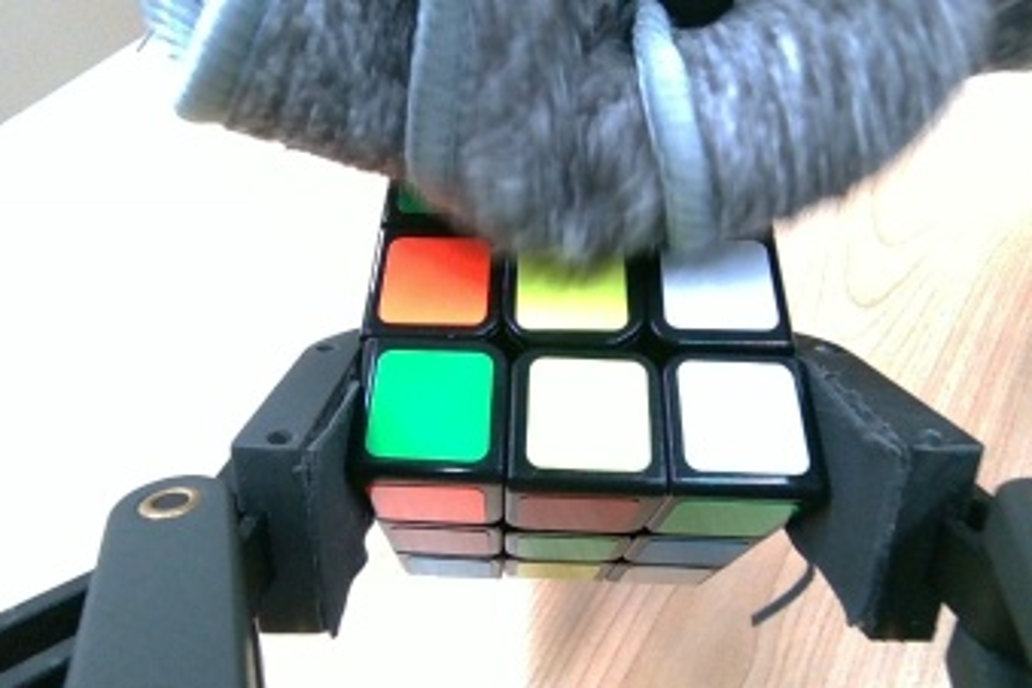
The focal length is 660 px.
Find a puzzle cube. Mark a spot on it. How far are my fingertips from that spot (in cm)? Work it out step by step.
Where the fingertips would meet: at (560, 377), depth: about 11.2 cm
Puzzle cube: at (586, 412), depth: about 7.3 cm
Forward = object depth - fingertip depth = 7.3 - 11.2 = -3.9 cm
Right of the fingertips: about 0.0 cm
Down from the fingertips: about 0.3 cm
Total distance = sqrt(forward^2 + right^2 + down^2) = sqrt((-3.9)^2 + 0.0^2 + 0.3^2) = 3.9 cm
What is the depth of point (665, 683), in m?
0.15
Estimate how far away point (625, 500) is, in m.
0.07
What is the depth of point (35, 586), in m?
0.20
